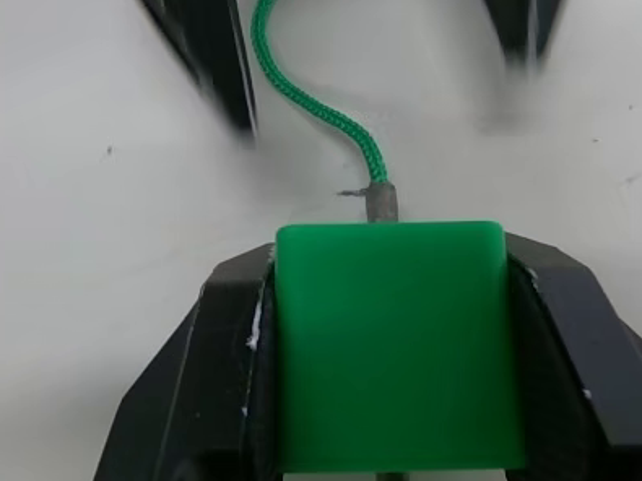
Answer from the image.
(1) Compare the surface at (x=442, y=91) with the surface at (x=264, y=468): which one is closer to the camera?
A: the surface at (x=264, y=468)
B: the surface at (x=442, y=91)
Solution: A
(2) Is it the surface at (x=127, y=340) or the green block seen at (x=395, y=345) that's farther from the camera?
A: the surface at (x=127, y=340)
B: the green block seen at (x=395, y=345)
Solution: A
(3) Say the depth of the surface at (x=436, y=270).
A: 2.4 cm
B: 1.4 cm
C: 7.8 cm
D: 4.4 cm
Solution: C
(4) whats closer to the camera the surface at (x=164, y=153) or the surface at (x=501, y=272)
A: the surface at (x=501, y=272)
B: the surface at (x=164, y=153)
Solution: A
